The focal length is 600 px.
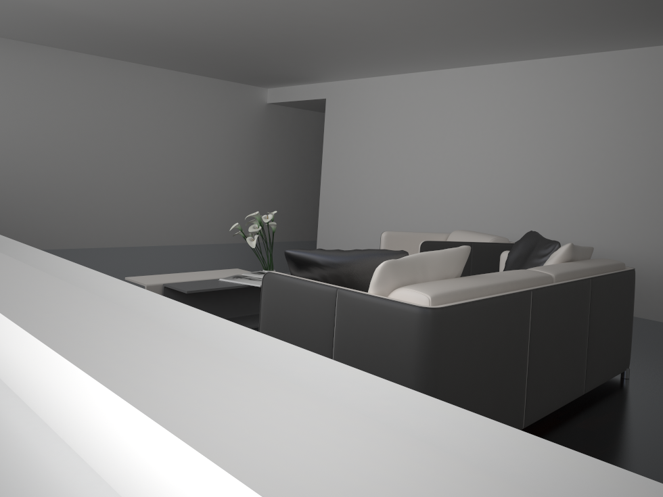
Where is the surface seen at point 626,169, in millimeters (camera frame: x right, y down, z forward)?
(2781, -743, 5539)

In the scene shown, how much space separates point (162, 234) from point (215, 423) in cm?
848

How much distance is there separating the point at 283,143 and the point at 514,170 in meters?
4.50

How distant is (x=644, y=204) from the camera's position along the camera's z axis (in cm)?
545

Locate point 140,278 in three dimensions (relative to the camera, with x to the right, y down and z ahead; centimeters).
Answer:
(-133, 20, 422)

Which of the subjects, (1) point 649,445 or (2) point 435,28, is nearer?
(1) point 649,445

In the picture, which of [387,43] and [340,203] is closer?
[387,43]

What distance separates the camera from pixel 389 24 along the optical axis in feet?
16.7

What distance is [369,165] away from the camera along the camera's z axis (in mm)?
7898

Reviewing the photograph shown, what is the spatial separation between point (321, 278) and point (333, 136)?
20.0 feet

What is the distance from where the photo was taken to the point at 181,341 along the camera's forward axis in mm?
537

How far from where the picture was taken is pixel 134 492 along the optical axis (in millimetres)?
388

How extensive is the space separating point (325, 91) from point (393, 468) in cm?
848

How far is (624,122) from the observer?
5.52 meters

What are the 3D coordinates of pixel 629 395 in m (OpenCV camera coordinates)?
(1.64, 0.80, 3.38)

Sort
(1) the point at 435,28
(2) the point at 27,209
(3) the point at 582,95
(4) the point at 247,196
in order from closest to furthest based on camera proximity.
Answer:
(1) the point at 435,28 → (3) the point at 582,95 → (2) the point at 27,209 → (4) the point at 247,196

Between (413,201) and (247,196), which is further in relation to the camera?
(247,196)

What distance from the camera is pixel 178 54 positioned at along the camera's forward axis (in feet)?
23.2

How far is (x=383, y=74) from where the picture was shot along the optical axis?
7507 mm

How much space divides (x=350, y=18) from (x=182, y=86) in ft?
13.5

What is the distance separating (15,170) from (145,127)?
5.71 ft

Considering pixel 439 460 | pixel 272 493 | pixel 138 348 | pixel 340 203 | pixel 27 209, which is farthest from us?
pixel 340 203

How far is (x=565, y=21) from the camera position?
469 cm
